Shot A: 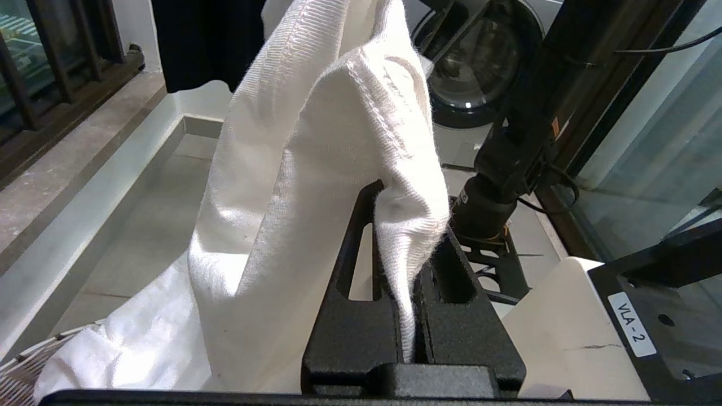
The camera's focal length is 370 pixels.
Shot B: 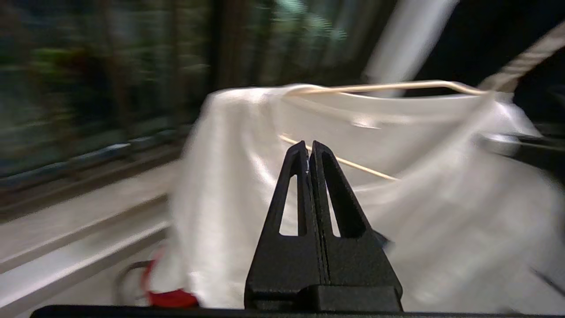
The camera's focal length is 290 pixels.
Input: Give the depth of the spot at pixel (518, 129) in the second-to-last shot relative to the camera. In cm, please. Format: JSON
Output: {"answer_cm": 47.9}
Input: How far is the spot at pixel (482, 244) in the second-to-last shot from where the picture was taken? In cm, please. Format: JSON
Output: {"answer_cm": 57.4}
